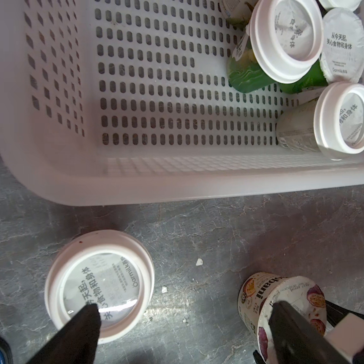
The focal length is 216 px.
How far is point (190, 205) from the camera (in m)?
0.248
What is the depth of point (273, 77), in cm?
19.8
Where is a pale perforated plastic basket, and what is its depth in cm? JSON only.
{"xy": [180, 186], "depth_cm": 13.3}
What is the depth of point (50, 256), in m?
0.201
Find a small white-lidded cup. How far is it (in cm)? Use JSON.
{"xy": [98, 286], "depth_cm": 15.4}
